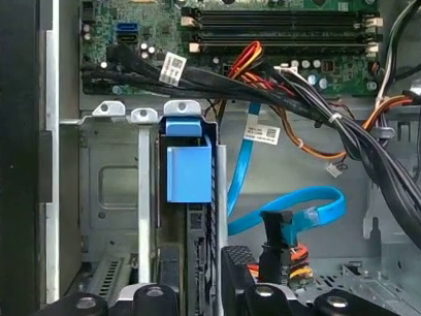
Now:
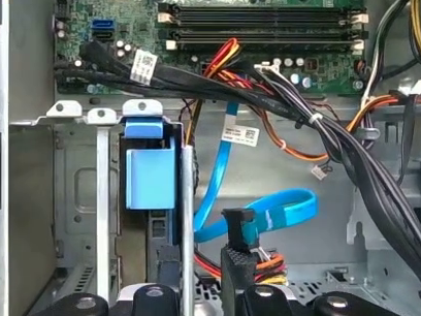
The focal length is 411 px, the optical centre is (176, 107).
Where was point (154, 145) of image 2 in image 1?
[190, 142]
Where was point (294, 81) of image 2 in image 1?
[311, 82]
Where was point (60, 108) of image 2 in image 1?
[104, 108]
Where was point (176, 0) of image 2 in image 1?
[198, 4]
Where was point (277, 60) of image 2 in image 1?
[294, 62]
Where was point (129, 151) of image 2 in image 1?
[170, 148]
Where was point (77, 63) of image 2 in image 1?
[103, 65]
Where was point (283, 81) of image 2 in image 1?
[303, 82]
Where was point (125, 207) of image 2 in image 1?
[166, 200]
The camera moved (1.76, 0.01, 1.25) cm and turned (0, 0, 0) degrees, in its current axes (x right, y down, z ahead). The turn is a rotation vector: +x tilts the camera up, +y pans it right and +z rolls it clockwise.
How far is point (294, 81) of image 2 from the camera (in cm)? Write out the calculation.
In image 1: (311, 82)
Lens distortion: small
With the camera's turn undone = (311, 82) rotated by (0, 0, 0) degrees = (311, 82)
Disparity in x = 311 - 294 = 17 px
Pixels from centre = 311 - 176 = 135 px
Depth = (focal length · move right - pixels from centre · move ahead) / disparity = (411 · 1.76 - 135 · 1.25) / 17 = (723.36 - 168.75) / 17 = 554.61 / 17 = 32.6 cm
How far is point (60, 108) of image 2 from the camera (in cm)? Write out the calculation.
In image 1: (104, 108)
Lens distortion: small
With the camera's turn undone = (104, 108) rotated by (0, 0, 0) degrees = (104, 108)
Disparity in x = 104 - 60 = 44 px
Pixels from centre = 104 - 176 = -72 px
Depth = (focal length · move right - pixels from centre · move ahead) / disparity = (411 · 1.76 - (-72) · 1.25) / 44 = (723.36 - (-90)) / 44 = 813.36 / 44 = 18.5 cm
